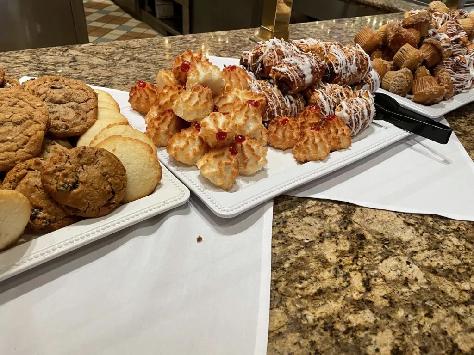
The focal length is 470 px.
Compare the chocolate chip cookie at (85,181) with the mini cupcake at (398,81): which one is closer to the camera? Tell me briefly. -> The chocolate chip cookie, it seems.
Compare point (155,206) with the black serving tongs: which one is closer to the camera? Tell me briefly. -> Point (155,206), it seems.
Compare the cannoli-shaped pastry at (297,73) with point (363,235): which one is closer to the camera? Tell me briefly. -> Point (363,235), it seems.
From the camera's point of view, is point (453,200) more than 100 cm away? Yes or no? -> no
